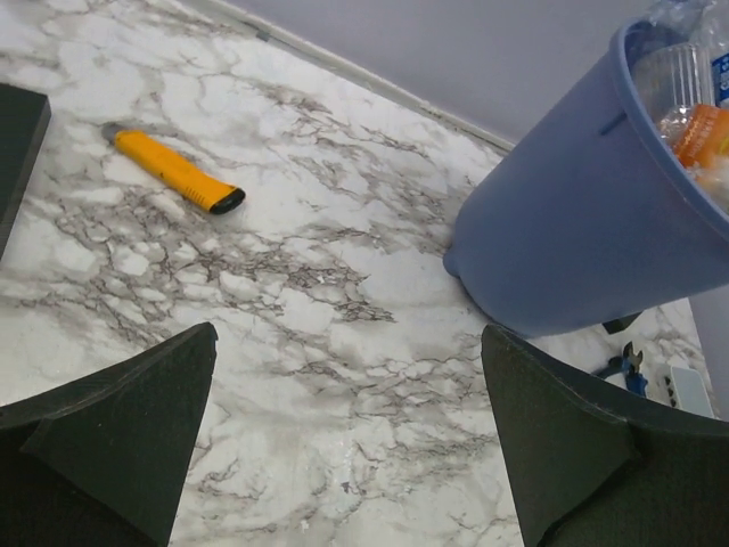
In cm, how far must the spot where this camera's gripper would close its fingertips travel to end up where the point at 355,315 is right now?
31.2

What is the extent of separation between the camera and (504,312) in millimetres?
490

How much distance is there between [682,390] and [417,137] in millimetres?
510

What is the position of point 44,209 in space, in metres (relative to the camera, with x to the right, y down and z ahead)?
(-0.272, -0.059, 0.372)

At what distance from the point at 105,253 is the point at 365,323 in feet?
0.806

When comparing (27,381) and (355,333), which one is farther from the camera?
(355,333)

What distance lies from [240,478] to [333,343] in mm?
143

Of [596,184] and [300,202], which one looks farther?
[300,202]

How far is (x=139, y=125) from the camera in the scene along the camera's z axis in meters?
0.440

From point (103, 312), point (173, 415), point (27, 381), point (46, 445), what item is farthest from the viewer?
point (103, 312)

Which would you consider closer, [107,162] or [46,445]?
[46,445]

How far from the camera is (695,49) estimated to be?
343 mm

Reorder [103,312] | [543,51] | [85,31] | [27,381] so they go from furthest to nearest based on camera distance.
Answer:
[543,51] > [85,31] > [103,312] > [27,381]

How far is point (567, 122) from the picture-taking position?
0.372m

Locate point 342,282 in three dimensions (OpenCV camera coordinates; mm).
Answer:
(-27, 3, 469)

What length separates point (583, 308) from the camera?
16.80 inches

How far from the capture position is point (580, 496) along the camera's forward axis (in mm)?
82

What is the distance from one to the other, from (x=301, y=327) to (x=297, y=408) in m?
0.076

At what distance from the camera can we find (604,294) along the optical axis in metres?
0.399

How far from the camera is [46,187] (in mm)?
378

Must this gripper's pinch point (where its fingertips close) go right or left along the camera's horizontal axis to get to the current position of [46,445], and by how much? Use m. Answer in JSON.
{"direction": "left", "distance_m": 0.045}

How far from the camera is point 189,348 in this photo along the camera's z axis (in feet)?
0.419

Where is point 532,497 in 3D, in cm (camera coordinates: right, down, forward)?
(3.9, 5.2, 10.6)

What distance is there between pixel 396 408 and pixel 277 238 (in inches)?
8.19

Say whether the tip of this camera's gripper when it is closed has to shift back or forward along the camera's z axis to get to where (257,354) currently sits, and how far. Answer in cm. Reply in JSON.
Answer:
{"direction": "forward", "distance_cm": 25.2}

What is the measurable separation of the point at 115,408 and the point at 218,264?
0.342 meters

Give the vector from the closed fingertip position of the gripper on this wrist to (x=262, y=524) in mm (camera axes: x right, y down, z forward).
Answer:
(-76, 174, 199)
